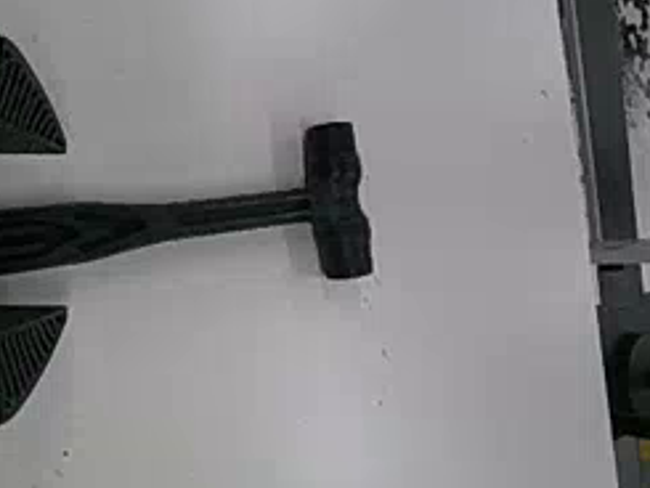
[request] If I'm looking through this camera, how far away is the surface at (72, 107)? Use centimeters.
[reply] 20.3 cm
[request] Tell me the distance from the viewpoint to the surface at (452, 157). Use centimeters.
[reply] 34.9 cm
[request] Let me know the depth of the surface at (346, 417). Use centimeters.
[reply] 28.5 cm
